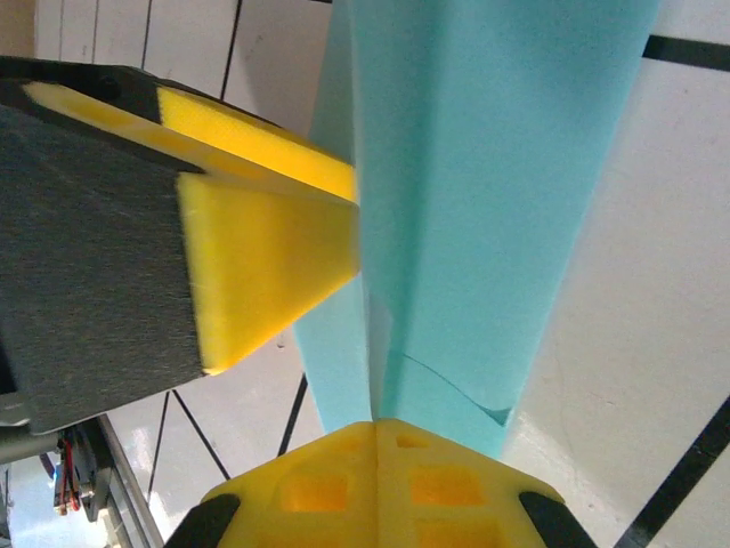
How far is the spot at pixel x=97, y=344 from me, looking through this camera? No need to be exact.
7 cm
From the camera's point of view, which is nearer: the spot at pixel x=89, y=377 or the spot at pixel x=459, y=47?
the spot at pixel x=89, y=377
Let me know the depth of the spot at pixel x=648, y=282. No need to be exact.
8 cm
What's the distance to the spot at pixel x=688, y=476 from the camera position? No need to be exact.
8 cm
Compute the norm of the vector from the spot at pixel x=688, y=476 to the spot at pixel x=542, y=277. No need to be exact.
5 cm
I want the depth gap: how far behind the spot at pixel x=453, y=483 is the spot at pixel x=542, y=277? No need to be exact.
3 cm
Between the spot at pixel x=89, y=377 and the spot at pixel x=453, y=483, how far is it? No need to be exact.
6 cm
